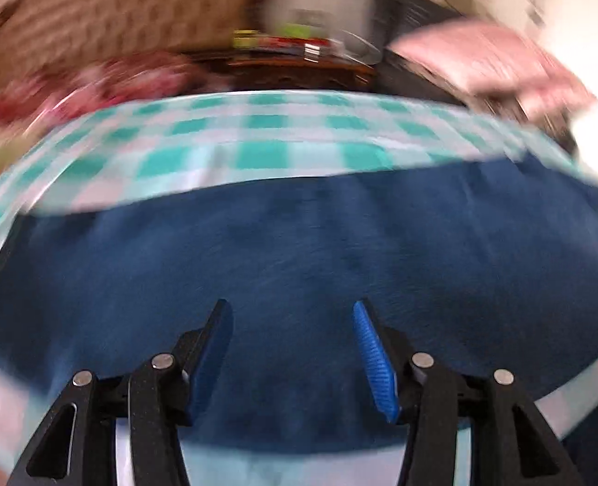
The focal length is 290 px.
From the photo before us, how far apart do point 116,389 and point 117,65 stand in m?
1.24

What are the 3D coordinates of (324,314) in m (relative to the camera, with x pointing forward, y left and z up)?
(0.152, -0.014, -0.039)

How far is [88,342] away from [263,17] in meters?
1.48

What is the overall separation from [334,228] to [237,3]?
4.425 ft

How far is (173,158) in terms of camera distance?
28.9cm

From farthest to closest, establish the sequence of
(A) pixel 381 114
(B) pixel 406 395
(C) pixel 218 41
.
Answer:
(C) pixel 218 41, (A) pixel 381 114, (B) pixel 406 395

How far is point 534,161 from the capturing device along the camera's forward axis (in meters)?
0.29

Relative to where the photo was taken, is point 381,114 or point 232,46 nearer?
point 381,114

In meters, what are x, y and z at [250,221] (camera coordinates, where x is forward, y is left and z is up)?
(0.204, 0.035, 0.015)

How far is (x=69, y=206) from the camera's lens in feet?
0.72

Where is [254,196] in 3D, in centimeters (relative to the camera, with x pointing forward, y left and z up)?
(22.4, 3.5, 3.7)

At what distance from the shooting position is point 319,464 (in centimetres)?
10.0

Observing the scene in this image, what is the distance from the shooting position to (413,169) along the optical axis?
0.28 m

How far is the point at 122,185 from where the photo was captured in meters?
0.25

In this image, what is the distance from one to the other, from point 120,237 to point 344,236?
16.7 centimetres

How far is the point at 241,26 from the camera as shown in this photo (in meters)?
1.03

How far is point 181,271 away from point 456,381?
16.0cm

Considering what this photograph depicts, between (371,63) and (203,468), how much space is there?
4.429ft

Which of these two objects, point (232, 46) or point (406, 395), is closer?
point (406, 395)

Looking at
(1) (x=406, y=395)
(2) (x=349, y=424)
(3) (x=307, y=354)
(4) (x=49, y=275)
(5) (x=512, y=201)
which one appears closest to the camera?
(1) (x=406, y=395)

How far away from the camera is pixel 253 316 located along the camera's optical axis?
0.15 meters

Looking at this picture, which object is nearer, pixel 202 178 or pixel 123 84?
pixel 202 178

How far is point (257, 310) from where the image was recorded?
0.506 ft
